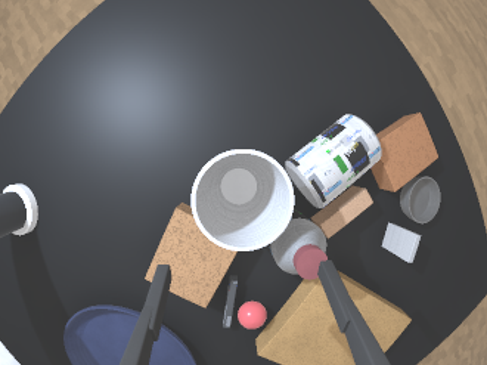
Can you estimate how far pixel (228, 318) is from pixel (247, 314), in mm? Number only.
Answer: 35
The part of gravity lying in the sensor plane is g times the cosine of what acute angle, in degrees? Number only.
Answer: 85
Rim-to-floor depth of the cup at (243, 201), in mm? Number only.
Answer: 134
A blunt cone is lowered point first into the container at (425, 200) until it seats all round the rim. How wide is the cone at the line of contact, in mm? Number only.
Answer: 69
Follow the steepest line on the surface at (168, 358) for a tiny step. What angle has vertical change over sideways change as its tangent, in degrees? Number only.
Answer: 0
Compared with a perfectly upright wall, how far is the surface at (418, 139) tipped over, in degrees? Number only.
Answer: 90
